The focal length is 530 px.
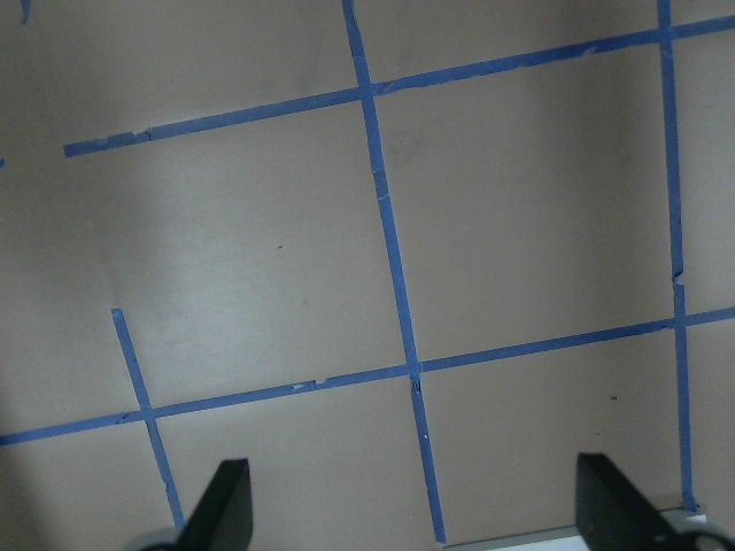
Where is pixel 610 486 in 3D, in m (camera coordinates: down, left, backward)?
(0.049, -0.056, -0.125)

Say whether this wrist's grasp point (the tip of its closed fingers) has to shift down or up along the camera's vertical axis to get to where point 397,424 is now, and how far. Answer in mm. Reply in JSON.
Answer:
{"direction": "down", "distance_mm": 79}

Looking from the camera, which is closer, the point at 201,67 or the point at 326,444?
the point at 201,67

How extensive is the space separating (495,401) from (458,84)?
276 millimetres

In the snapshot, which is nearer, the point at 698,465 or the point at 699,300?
the point at 699,300

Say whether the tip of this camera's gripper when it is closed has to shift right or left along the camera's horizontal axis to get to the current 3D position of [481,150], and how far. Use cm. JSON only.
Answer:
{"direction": "right", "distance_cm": 7.9}

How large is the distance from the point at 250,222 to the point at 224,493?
34.2 cm

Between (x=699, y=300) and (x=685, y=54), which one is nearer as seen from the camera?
(x=685, y=54)

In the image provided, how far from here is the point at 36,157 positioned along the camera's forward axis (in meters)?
0.435

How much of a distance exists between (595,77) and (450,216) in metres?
0.156

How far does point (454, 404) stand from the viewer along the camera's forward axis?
0.486m

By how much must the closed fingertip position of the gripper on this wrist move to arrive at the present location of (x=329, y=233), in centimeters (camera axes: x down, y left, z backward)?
(-9.3, 4.6, -28.9)

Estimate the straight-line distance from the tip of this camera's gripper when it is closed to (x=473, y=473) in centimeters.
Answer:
37.6

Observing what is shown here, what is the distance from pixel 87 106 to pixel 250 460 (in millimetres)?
337

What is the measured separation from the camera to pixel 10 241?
45.1 centimetres

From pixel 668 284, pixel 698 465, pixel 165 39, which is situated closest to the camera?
pixel 165 39

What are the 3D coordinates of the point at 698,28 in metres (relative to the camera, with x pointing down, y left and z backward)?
(-0.193, -0.256, -0.412)

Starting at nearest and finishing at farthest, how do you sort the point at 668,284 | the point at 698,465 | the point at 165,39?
1. the point at 165,39
2. the point at 668,284
3. the point at 698,465

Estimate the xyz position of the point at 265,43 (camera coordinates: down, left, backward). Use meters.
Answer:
(-0.181, 0.081, -0.414)

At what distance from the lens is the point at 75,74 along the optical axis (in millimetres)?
420

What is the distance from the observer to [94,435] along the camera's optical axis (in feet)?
1.618

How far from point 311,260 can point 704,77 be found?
13.68 inches

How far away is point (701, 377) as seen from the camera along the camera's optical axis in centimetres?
48.0

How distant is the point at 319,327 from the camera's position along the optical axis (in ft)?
1.538

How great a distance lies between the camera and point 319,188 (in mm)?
441

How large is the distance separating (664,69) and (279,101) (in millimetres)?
305

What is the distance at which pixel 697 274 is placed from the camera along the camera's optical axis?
45.8 centimetres
